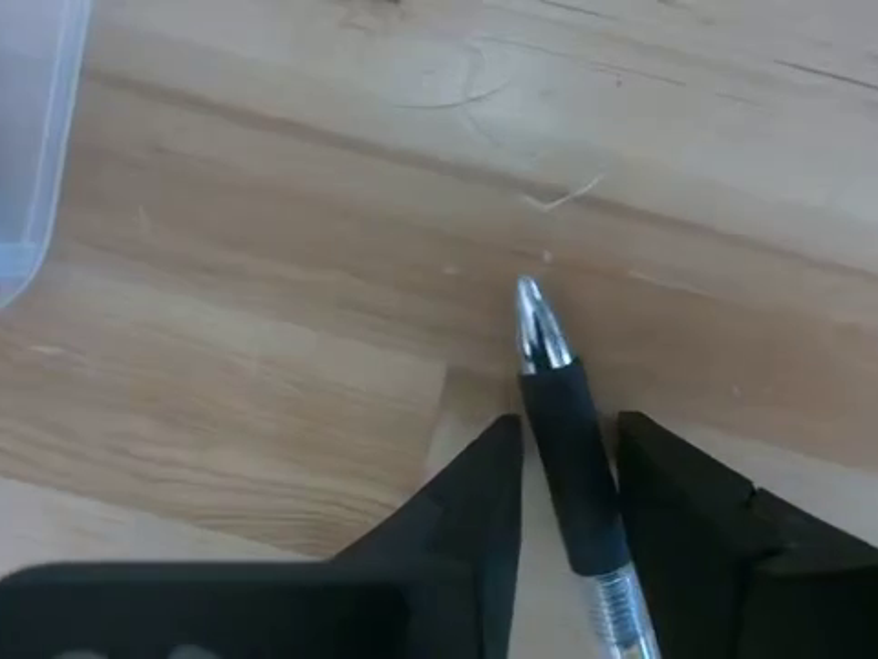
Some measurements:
- The black pen near (556, 412): lateral and vertical shift needed to align the TCP (centimeters)?
- Left by 0.3 cm, up by 0.7 cm
- What's the distance to the black pen near (556, 412) from the camera position (centimeters)?
- 10.2 cm
